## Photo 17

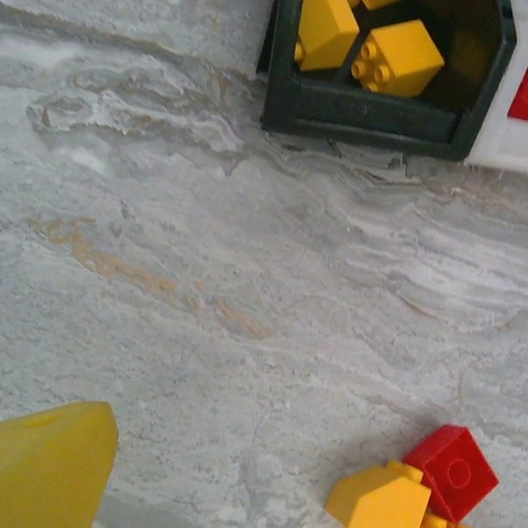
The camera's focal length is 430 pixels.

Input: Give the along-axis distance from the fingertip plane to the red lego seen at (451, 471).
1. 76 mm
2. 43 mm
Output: 1
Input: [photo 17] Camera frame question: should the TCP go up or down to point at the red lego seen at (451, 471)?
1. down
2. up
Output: 1
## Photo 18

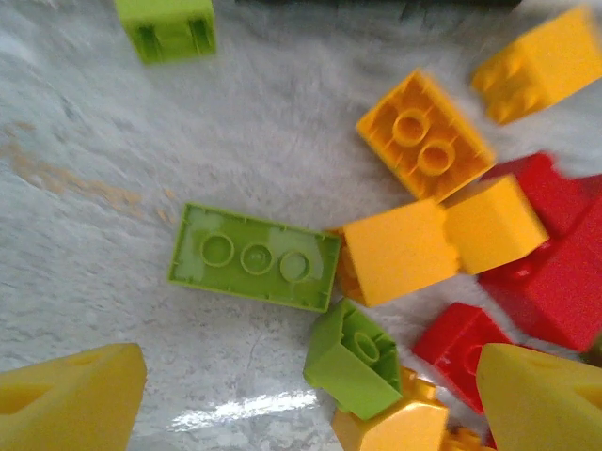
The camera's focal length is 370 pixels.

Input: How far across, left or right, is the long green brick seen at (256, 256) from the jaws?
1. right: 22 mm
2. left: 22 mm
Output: 2
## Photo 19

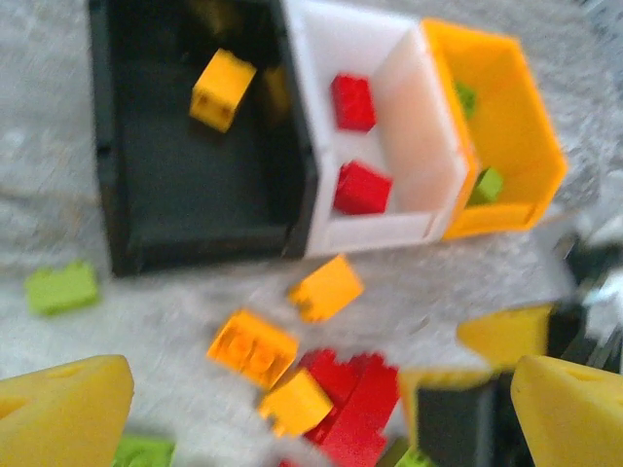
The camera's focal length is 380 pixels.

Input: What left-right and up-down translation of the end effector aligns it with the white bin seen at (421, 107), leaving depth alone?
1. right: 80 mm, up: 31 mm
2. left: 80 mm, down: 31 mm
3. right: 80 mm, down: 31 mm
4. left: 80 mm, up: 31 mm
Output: 1
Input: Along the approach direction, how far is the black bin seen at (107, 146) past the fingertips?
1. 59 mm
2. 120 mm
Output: 2
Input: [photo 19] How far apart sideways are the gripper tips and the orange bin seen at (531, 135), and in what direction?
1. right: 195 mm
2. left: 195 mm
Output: 1
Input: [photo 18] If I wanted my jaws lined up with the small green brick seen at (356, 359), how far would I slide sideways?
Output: right: 16 mm
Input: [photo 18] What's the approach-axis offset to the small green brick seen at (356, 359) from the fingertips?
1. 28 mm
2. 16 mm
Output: 1
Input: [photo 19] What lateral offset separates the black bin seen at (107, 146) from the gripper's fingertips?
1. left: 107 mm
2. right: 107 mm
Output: 1
